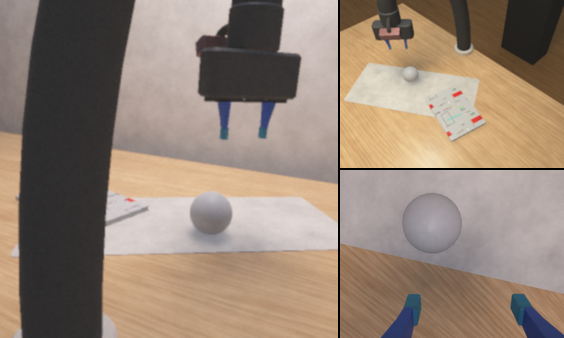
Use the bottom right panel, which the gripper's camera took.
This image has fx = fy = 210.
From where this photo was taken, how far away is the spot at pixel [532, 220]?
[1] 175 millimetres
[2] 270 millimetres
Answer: 2
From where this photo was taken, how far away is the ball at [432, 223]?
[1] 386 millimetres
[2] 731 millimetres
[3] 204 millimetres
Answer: 3
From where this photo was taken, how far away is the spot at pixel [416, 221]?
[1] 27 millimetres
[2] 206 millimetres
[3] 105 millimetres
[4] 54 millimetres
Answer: 2
